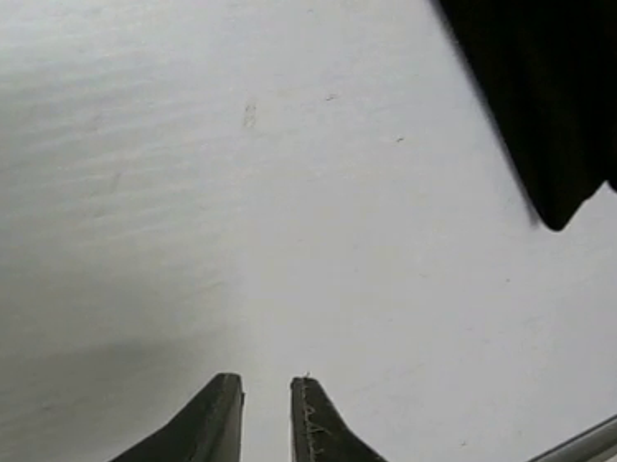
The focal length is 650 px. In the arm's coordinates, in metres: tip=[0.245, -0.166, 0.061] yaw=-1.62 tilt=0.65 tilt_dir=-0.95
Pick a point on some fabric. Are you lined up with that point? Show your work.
Fabric: at (614, 32)
Going straight down, the gripper lands at: (178, 301)
Offset right in the picture ≈ 0.156 m
Offset up in the picture ≈ 0.067 m
Picture right, in the arm's axes = (cos(yaw), sin(yaw)) = (cos(-1.62), sin(-1.62)) = (-0.049, -0.999)
Picture up, in the arm's axes = (-sin(yaw), cos(yaw)) = (0.999, -0.049)
Move = offset right × picture right + offset up × picture up = 0.156 × (-0.049, -0.999) + 0.067 × (0.999, -0.049) = (0.059, -0.159) m
New position = tip + move = (0.245, -0.166) + (0.059, -0.159) = (0.304, -0.325) m
Distance to move = √(0.059² + (-0.159)²) = 0.170 m
Lined up (within 0.02 m)? 0.170 ≥ 0.02, so no
